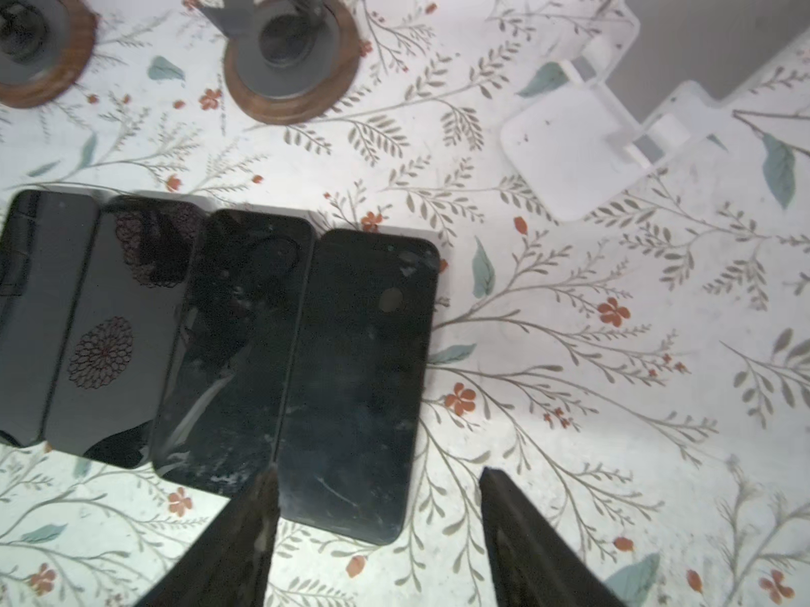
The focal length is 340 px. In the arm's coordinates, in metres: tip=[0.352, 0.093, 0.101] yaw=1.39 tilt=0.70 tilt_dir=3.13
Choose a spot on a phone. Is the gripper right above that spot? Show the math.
Phone: at (344, 456)
Spot straight below the gripper: (398, 438)
Gap right in the image ≈ -0.028 m
Gap up in the image ≈ -0.009 m
Image right, in the arm's axes = (cos(yaw), sin(yaw)) = (cos(1.39), sin(1.39)) = (0.180, 0.984)
Image up, in the arm's axes = (-sin(yaw), cos(yaw)) = (-0.984, 0.180)
Move = gap right · image right + gap up · image up = -0.028 · (0.180, 0.984) + (-0.009) · (-0.984, 0.180) = (0.004, -0.029) m
Target = tip + move = (0.352, 0.093) + (0.004, -0.029) = (0.356, 0.064) m
Distance to move = √(0.004² + (-0.029)²) = 0.029 m
Lined up (within 0.02 m)? 0.029 ≥ 0.02, so no
